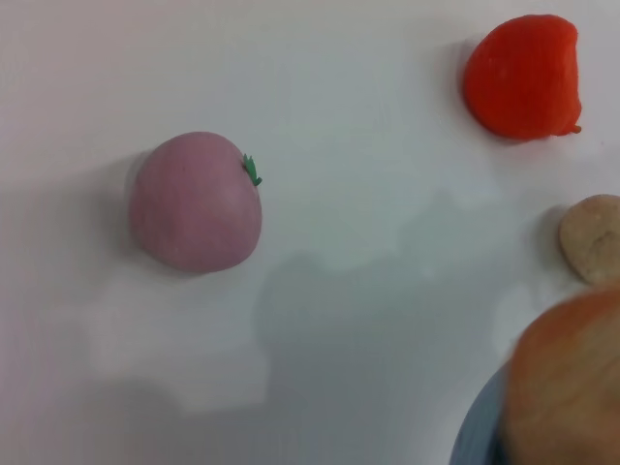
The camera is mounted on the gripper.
Operator: Does the pink ball measure less than 1.3 inches from side to side?
Robot: no
Operator: Ranking the red-orange toy located at <521, 72> and the pink ball by distance from the camera, which comes out farther?
Robot: The red-orange toy lies farther out.
